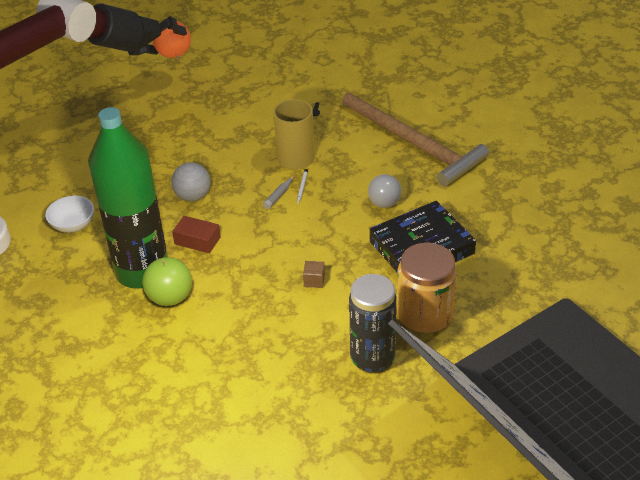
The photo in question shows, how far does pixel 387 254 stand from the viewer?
5.523 ft

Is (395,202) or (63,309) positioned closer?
(63,309)

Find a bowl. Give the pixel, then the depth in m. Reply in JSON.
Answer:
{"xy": [70, 213], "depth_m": 1.799}

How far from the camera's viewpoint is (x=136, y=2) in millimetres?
2302

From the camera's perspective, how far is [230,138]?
1942 mm

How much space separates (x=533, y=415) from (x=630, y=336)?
225 mm

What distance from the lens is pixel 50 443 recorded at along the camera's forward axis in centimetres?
146.0

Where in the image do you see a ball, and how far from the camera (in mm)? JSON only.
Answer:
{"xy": [384, 191], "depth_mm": 1750}

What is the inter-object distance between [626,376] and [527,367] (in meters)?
0.139

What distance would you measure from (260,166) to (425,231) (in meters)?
0.351

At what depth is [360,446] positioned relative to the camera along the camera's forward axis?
4.722 ft

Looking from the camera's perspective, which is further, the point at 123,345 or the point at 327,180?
the point at 327,180

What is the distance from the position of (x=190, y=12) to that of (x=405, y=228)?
0.841 meters

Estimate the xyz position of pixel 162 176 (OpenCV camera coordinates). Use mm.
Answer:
(-279, -113, 1870)

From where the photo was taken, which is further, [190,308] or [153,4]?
[153,4]

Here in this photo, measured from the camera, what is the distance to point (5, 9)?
229.9 centimetres

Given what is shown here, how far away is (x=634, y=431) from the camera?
1427 millimetres

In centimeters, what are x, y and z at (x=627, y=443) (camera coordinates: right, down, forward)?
(41.2, 27.3, 141.4)

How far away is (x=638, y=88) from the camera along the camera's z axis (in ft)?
6.601
